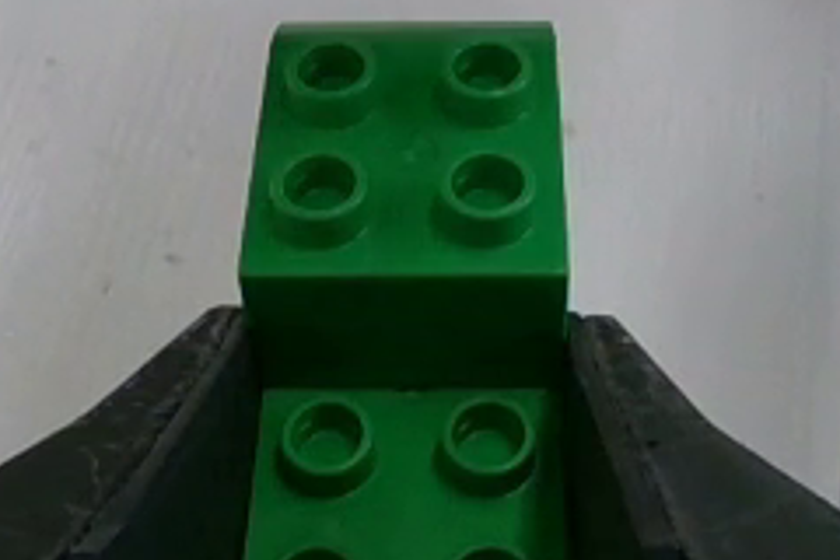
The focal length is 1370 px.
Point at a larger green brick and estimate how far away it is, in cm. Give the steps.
Position in the image: (407, 201)
Edges: (404, 26), (404, 383)
Span in pixels = 383 - 26 = 357 px
Real span ≈ 3.9 cm
Depth = focal length × real span / span in pixels = 1370 × 3.9 / 357 = 15.0 cm
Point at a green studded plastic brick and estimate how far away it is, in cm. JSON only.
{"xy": [407, 540], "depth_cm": 12.9}
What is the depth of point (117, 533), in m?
0.087
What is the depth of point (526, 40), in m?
0.150
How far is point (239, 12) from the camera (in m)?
0.375
